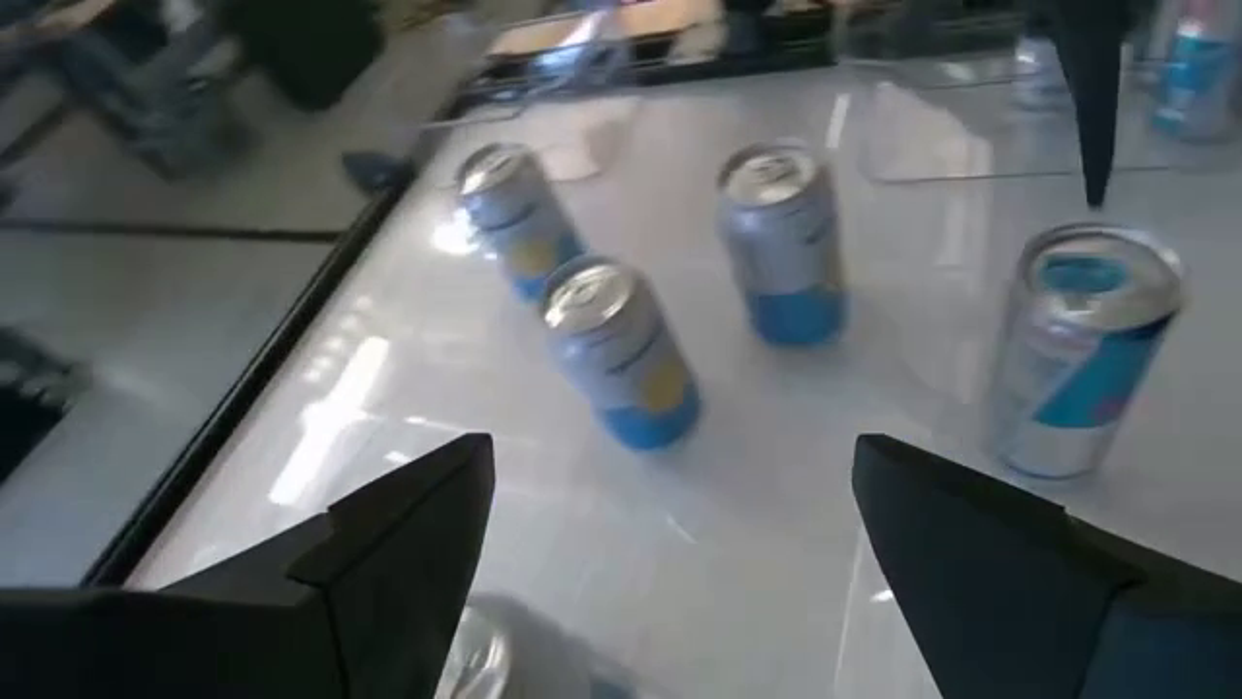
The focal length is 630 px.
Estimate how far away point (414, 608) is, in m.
0.077
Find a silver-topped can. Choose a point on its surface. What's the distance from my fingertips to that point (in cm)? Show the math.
Where the fingertips would meet: pixel (684, 464), depth: about 11.0 cm
Silver-topped can: pixel (773, 183), depth: about 33.0 cm
Forward = object depth - fingertip depth = 33.0 - 11.0 = 22.0 cm
Right of the fingertips: about 6.7 cm
Down from the fingertips: about -10.9 cm
Straight-line distance = sqrt(forward^2 + right^2 + down^2) = sqrt(22.0^2 + 6.7^2 + (-10.9)^2) = 25.4 cm
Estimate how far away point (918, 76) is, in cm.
53.1
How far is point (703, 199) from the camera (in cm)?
53.2
